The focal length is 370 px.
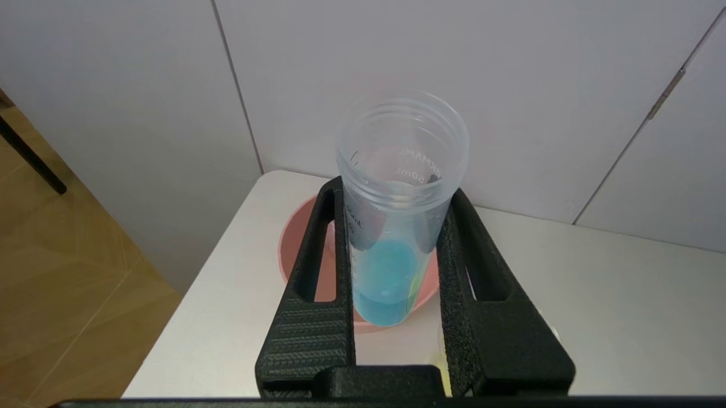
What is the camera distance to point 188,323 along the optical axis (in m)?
0.37

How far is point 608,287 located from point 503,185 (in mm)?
151

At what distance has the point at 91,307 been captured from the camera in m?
1.21

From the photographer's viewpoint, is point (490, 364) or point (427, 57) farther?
point (427, 57)

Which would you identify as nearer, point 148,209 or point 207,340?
point 207,340

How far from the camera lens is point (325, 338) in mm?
71

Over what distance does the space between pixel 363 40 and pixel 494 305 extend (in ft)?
0.99

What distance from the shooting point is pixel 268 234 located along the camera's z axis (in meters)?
0.43

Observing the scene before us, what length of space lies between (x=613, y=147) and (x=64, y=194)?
1.93 metres

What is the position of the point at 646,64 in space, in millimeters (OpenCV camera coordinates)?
(224, -107, 283)

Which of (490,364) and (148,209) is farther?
(148,209)

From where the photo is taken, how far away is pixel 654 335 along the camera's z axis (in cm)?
34.9

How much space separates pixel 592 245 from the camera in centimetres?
41.5

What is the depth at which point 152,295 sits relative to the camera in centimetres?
123.1

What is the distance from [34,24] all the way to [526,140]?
1.839 ft

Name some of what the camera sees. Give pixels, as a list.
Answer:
- tube [397,238]

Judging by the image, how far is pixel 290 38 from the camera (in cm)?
34.6

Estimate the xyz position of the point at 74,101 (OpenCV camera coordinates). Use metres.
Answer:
(-0.400, -0.141, 0.509)
